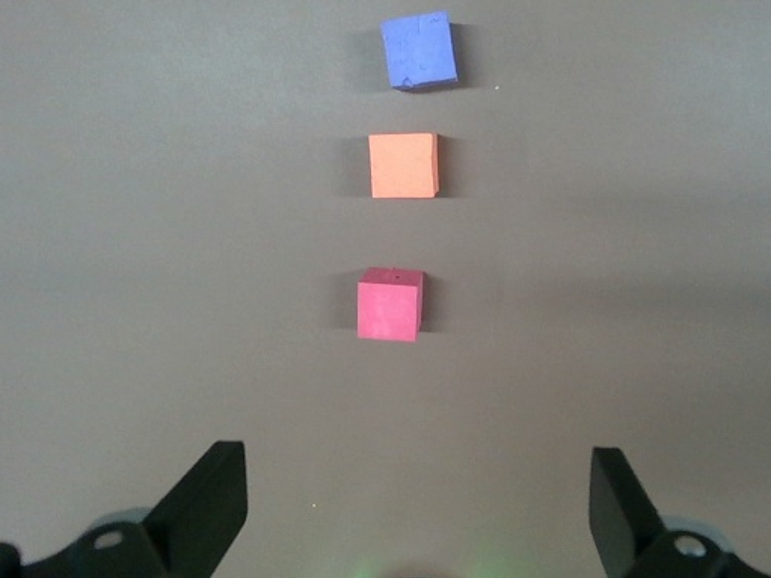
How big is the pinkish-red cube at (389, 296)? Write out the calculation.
Physical size ≈ 7.3 cm
Opposite edges: (387, 338), (391, 269)
Size in pixels = √((391 - 387)² + (338 - 269)²) = 69 px
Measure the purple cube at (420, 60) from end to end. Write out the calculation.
Physical size ≈ 6.1 cm
Opposite edges: (414, 17), (424, 85)
Size in pixels = √((424 - 414)² + (85 - 17)²) = 69 px
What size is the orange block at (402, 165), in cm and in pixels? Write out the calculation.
Physical size ≈ 6.1 cm
Opposite edges: (371, 166), (436, 164)
Size in pixels = √((436 - 371)² + (166 - 164)²) = 65 px
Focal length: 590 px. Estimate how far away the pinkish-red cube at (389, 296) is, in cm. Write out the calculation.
Distance = focal length · physical size / size in pixels = 590 · 7.3 / 69 = 62.4 cm
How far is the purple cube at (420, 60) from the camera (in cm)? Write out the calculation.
Distance = focal length · physical size / size in pixels = 590 · 6.1 / 69 = 52.2 cm
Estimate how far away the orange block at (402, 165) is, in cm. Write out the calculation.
Distance = focal length · physical size / size in pixels = 590 · 6.1 / 65 = 55.4 cm
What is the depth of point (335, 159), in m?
0.613
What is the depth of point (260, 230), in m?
0.632
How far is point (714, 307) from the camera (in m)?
0.635
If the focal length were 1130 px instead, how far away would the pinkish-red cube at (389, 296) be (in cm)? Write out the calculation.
Distance = focal length · physical size / size in pixels = 1130 · 7.3 / 69 = 119.6 cm
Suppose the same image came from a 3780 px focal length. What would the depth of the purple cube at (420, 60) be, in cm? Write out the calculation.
Distance = focal length · physical size / size in pixels = 3780 · 6.1 / 69 = 334.2 cm
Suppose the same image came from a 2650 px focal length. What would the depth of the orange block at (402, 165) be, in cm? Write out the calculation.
Distance = focal length · physical size / size in pixels = 2650 · 6.1 / 65 = 248.7 cm
